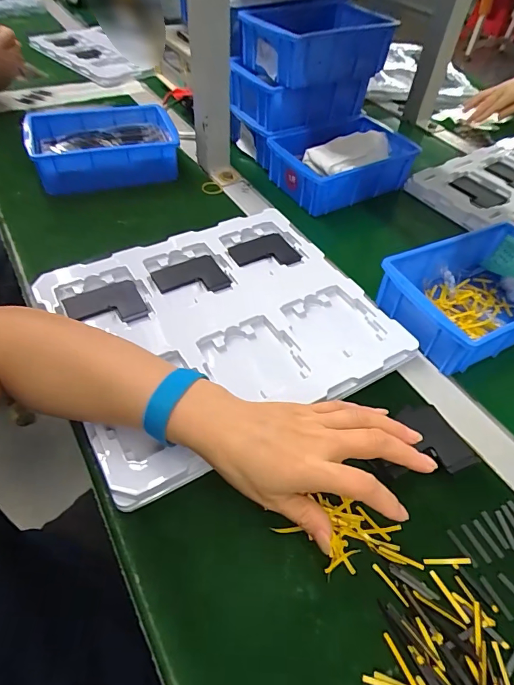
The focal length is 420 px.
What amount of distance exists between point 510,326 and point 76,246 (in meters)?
0.51

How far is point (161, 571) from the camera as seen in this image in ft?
0.97

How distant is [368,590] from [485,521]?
0.379 ft

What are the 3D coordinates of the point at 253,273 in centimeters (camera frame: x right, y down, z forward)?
(-0.4, -8.1, 48.8)

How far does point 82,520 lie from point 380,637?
41.3 centimetres

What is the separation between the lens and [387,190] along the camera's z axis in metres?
0.65

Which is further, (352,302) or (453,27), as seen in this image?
(453,27)

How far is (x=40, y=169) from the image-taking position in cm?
54.6

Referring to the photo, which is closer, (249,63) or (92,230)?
(92,230)

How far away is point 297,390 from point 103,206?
1.230 ft

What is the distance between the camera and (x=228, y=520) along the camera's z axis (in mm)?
321

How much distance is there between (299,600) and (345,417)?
0.13 metres

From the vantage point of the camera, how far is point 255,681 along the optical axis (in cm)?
26.0

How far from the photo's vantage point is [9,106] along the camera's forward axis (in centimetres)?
77.3

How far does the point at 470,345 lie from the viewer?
386 mm

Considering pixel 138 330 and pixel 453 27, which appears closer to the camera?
pixel 138 330

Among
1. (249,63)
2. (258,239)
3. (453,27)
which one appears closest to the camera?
(258,239)

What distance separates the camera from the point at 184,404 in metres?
0.30

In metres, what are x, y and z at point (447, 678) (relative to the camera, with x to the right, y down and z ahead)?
(0.123, 0.217, 0.268)

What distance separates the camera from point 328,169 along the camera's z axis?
1.865 ft

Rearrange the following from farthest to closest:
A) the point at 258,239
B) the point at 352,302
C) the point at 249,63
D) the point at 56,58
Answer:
the point at 56,58 > the point at 249,63 > the point at 258,239 > the point at 352,302

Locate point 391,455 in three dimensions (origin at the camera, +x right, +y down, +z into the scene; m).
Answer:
(0.094, 0.079, 0.291)

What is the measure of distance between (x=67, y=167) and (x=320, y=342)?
0.42 meters
